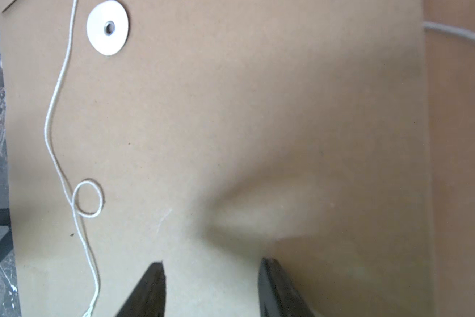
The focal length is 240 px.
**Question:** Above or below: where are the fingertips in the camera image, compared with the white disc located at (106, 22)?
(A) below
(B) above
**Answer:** A

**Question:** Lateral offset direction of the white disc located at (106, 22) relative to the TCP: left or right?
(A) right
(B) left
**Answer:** B

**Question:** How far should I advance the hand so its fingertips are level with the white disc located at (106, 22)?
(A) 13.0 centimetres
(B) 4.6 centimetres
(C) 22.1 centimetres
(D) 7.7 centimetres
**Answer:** D

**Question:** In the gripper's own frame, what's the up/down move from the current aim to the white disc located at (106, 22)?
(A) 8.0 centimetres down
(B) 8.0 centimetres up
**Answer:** B

